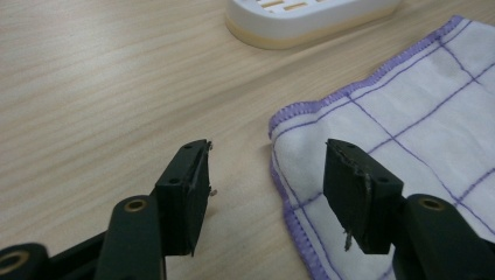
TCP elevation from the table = 2.0 centimetres
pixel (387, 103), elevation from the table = 0.0 centimetres
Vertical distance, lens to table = 12.0 centimetres
